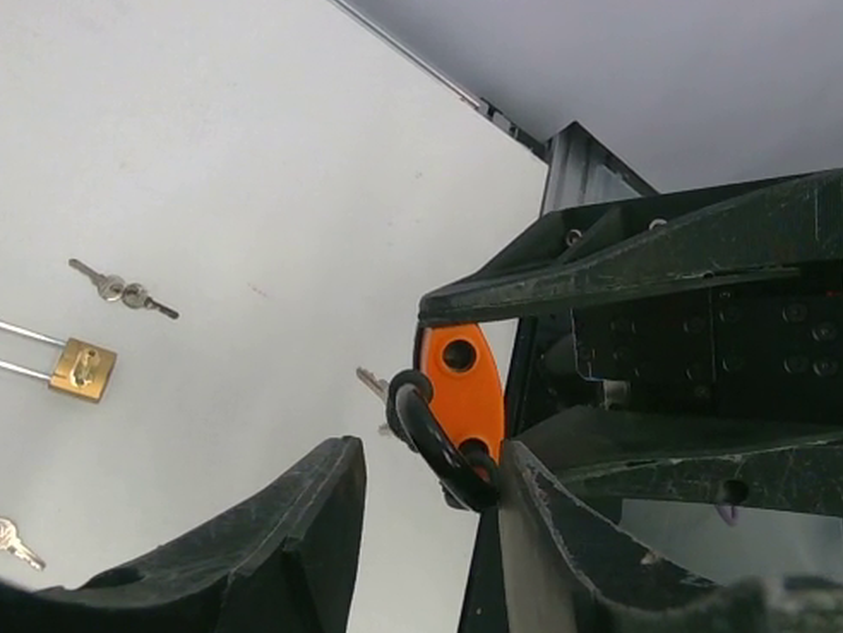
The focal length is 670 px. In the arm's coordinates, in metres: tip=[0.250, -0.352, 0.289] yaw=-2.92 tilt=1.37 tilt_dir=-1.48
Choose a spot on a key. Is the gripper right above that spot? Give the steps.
Key: at (108, 283)
Spot straight below the gripper: (429, 448)
Error right in the image ~ -0.060 m
Error up in the image ~ 0.166 m
Image right, in the arm's axes = (cos(yaw), sin(yaw)) = (cos(-2.92), sin(-2.92)) = (-0.976, -0.220)
Image up, in the arm's axes = (-sin(yaw), cos(yaw)) = (0.220, -0.976)
Move = error right * image right + error up * image up = -0.060 * (-0.976, -0.220) + 0.166 * (0.220, -0.976) = (0.095, -0.149) m
Goal = tip + move = (0.250, -0.352) + (0.095, -0.149) = (0.345, -0.501) m
Distance to move = sqrt(0.095**2 + (-0.149)**2) = 0.177 m
Lined up (within 0.02 m)? 0.177 >= 0.02, so no
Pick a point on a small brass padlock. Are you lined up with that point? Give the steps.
Small brass padlock: at (83, 373)
Spot straight below the gripper: (429, 448)
Error right in the image ~ -0.061 m
Error up in the image ~ 0.105 m
Image right, in the arm's axes = (cos(yaw), sin(yaw)) = (cos(-2.92), sin(-2.92)) = (-0.976, -0.220)
Image up, in the arm's axes = (-sin(yaw), cos(yaw)) = (0.220, -0.976)
Move = error right * image right + error up * image up = -0.061 * (-0.976, -0.220) + 0.105 * (0.220, -0.976) = (0.083, -0.089) m
Goal = tip + move = (0.250, -0.352) + (0.083, -0.089) = (0.333, -0.441) m
Distance to move = sqrt(0.083**2 + (-0.089)**2) = 0.122 m
Lined up (within 0.02 m)? 0.122 >= 0.02, so no
